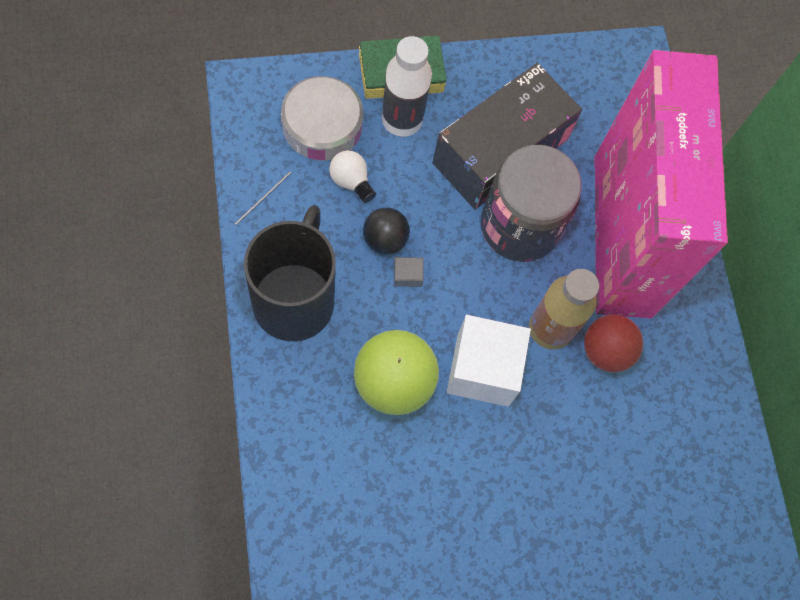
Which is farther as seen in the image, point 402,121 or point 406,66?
point 402,121

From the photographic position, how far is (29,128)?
184.2 centimetres

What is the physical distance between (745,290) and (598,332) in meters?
0.615

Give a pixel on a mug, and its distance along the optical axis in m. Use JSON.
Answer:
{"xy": [291, 277], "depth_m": 1.012}

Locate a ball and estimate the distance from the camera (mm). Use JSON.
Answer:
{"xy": [386, 231], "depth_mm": 991}

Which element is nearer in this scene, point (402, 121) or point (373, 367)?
point (373, 367)

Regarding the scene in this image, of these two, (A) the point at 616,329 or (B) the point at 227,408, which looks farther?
(B) the point at 227,408

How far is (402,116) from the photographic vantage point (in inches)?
40.84

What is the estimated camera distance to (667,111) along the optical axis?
0.872m

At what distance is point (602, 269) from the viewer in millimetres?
1014

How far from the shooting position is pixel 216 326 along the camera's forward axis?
1745 millimetres

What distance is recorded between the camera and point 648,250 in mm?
861

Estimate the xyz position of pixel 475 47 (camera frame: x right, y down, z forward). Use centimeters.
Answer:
(8.4, -28.0, 112.0)

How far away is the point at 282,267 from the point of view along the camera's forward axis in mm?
1015

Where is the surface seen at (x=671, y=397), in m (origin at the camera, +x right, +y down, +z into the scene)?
(0.270, 0.097, 1.004)

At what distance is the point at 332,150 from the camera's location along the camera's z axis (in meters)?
1.038

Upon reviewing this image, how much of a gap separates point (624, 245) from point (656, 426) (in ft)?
0.619

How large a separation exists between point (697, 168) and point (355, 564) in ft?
1.531

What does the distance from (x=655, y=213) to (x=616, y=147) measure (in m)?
0.166
